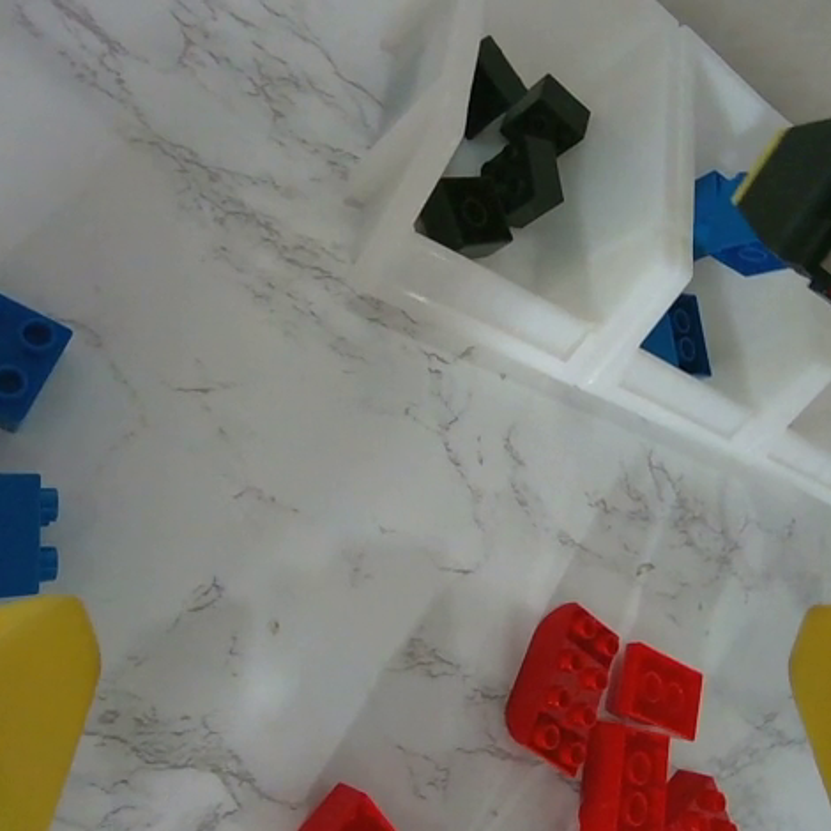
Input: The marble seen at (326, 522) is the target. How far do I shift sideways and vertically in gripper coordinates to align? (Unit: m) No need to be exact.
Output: It's 0.04m left and 0.09m down.
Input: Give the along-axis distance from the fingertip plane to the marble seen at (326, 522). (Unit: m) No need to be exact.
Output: That'd be 0.14m.
